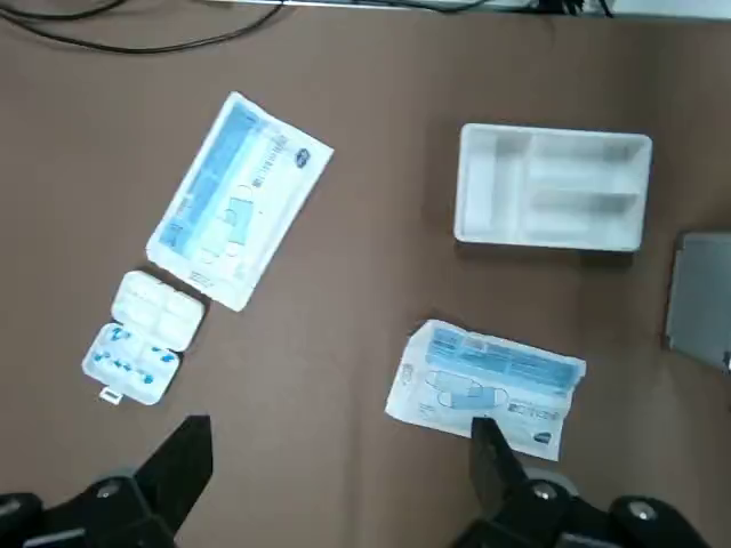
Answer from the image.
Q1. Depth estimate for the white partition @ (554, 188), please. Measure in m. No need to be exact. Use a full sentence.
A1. The white partition @ (554, 188) appears at a camera distance of 0.58 meters.

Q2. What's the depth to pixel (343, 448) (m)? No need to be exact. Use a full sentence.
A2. The depth of pixel (343, 448) is 0.61 meters.

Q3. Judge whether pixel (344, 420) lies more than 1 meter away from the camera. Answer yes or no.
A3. no

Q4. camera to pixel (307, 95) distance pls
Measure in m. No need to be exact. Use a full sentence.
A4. In this image, the depth of pixel (307, 95) is roughly 0.57 meters.

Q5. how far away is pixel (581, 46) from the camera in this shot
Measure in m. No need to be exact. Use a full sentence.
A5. The depth of pixel (581, 46) is 0.56 meters.

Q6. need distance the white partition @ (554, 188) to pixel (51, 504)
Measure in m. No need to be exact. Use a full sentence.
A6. The real-world distance between the white partition @ (554, 188) and pixel (51, 504) is approximately 0.81 meters.

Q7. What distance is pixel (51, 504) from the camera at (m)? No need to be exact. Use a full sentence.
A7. Pixel (51, 504) has a depth from the camera of 0.61 meters.

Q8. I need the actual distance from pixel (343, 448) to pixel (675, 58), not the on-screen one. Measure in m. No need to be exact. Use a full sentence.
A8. In the real scene, pixel (343, 448) and pixel (675, 58) are separated by 0.67 meters, point to point.

